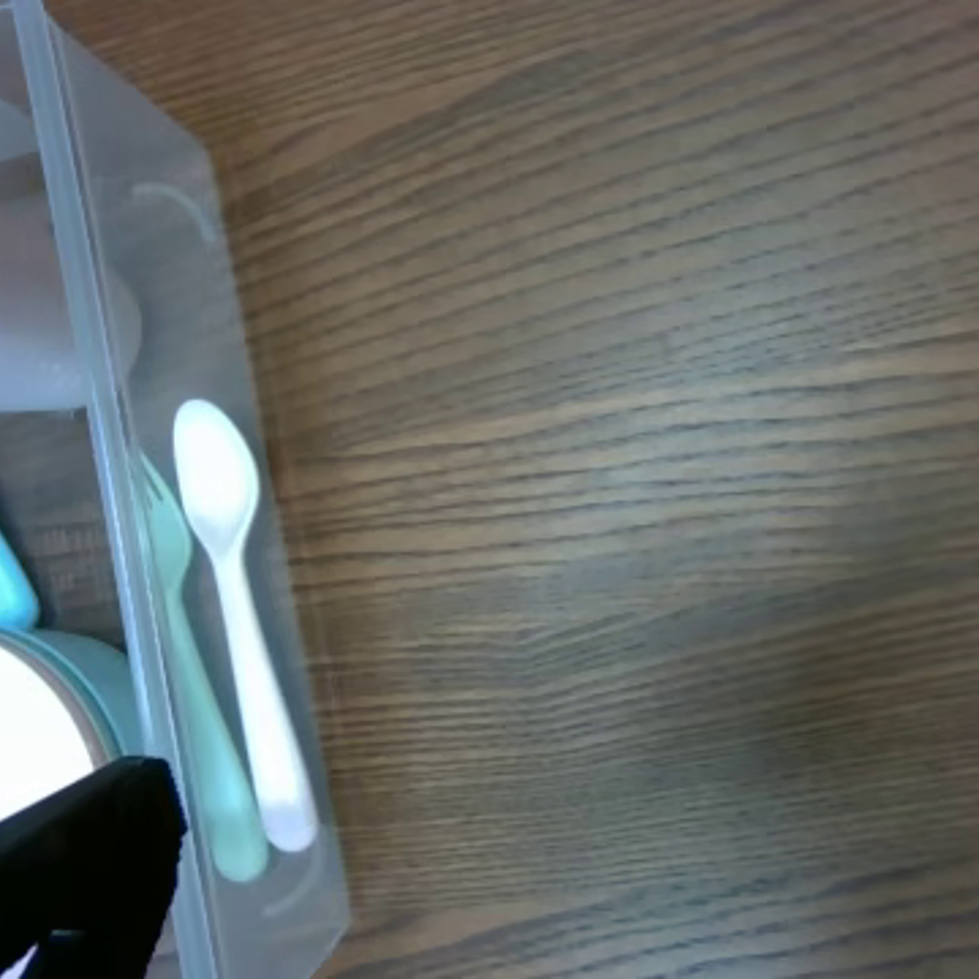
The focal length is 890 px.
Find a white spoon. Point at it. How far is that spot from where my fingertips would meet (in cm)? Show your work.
Where the fingertips would meet: pixel (583, 809), depth ≈ 9.5 cm
White spoon: pixel (216, 460), depth ≈ 28.9 cm
Ahead = object depth − fingertip depth = 28.9 − 9.5 = 19.4 cm
Right of the fingertips ≈ -12.1 cm
Down from the fingertips ≈ -4.3 cm
Total distance = √(ahead² + right² + down²) = √(19.4² + (-12.1)² + (-4.3)²) = 23.3 cm
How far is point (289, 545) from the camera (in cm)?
31.7
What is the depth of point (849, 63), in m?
0.29
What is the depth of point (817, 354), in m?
0.28
